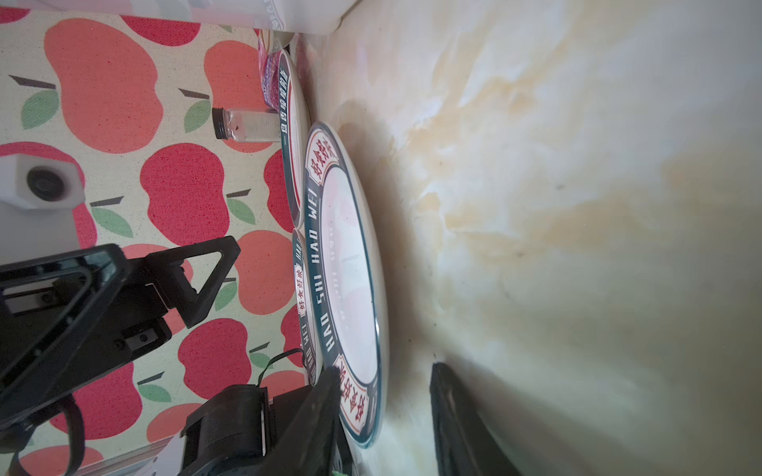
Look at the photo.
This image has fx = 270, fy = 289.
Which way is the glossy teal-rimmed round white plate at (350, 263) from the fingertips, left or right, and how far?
It's 0.023 meters left.
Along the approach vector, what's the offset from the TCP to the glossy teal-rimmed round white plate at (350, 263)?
About 0.089 meters, forward only.
